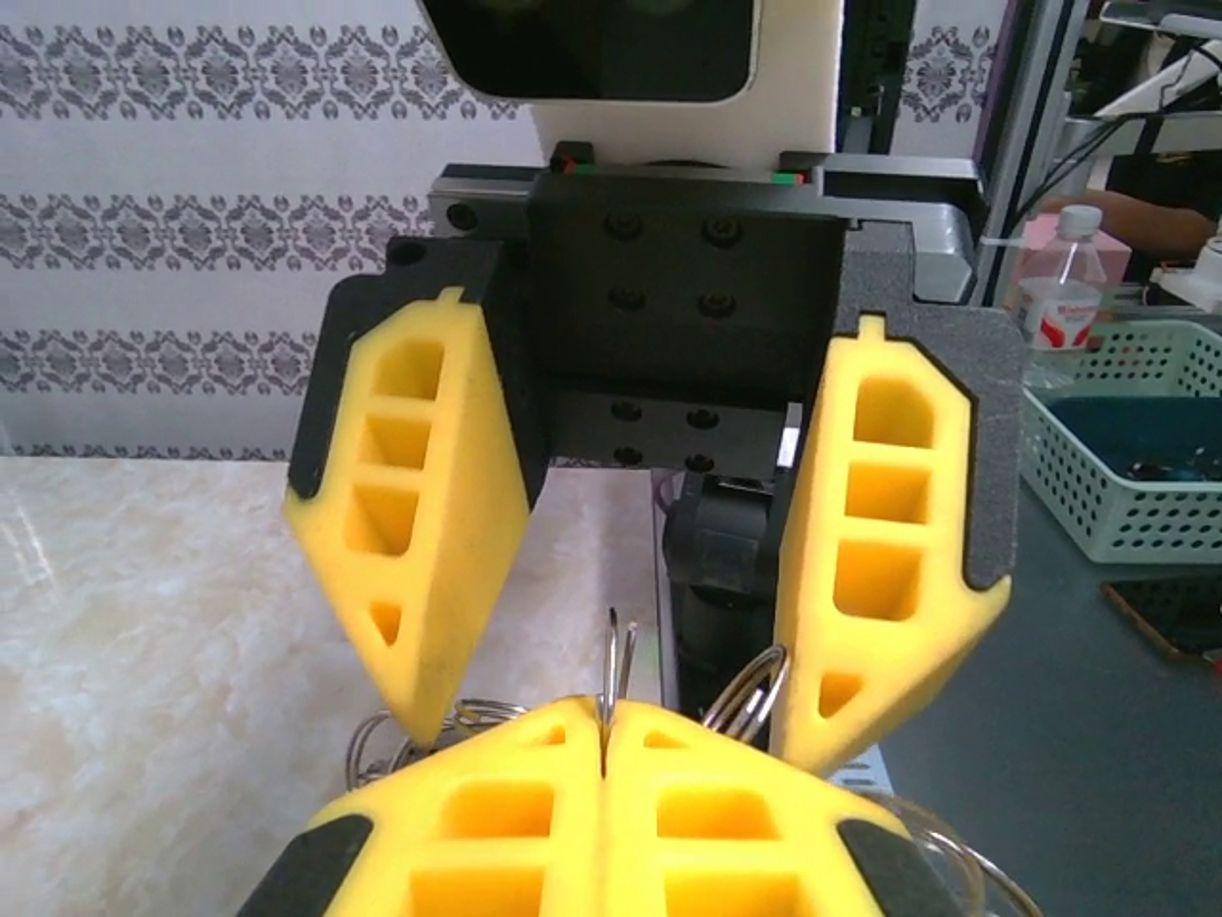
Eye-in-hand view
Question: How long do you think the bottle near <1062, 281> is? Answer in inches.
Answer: 6.4

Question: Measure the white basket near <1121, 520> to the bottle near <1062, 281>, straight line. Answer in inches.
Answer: 9.2

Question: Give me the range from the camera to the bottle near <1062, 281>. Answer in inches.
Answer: 26.5

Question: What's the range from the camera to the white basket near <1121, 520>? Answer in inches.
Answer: 22.3

